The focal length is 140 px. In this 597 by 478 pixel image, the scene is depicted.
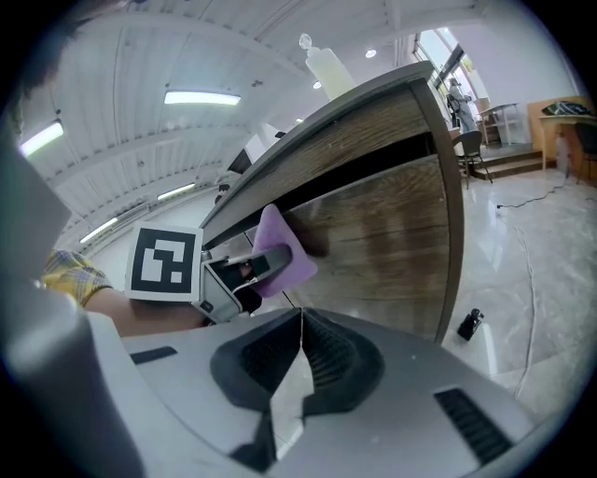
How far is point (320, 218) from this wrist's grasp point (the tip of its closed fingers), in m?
0.140

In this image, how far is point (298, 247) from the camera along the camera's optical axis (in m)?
0.229

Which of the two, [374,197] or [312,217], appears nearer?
[374,197]

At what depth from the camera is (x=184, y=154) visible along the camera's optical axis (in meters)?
2.576

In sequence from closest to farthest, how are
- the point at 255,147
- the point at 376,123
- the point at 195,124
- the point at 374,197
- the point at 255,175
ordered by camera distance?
1. the point at 376,123
2. the point at 374,197
3. the point at 255,175
4. the point at 195,124
5. the point at 255,147

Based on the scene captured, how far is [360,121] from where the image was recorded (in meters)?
0.120

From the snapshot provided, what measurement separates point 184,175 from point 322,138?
4.997 m

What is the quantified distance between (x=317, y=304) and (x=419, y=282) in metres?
0.239

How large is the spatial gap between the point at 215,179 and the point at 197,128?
9.071 ft

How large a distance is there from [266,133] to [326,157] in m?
3.813

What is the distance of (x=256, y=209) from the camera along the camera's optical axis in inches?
10.48

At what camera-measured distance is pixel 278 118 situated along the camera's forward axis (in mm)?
2956

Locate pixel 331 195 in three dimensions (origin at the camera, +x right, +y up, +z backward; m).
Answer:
(0.041, 0.060, -0.185)

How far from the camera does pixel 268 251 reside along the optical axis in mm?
177

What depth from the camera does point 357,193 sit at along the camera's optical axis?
0.166 meters

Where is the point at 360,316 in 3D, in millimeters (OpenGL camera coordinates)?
(134, -175, -282)

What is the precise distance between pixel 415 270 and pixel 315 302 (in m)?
0.239

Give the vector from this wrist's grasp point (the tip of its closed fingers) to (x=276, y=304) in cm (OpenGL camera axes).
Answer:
(-8.0, -17.7, -36.0)

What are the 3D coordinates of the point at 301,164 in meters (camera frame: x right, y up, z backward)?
(0.001, 0.101, -0.179)

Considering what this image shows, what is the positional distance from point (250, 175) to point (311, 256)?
0.181m

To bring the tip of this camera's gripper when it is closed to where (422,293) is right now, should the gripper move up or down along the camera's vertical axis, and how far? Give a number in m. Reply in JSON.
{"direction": "down", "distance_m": 0.036}

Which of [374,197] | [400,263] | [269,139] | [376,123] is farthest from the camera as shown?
[269,139]

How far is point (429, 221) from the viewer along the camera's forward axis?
5.29 inches

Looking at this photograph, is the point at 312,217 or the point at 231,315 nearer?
the point at 231,315

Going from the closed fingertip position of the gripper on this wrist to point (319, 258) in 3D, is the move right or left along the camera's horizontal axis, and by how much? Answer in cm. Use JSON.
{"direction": "right", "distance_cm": 4.0}

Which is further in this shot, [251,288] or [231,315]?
[251,288]

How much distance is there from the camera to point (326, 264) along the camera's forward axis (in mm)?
254
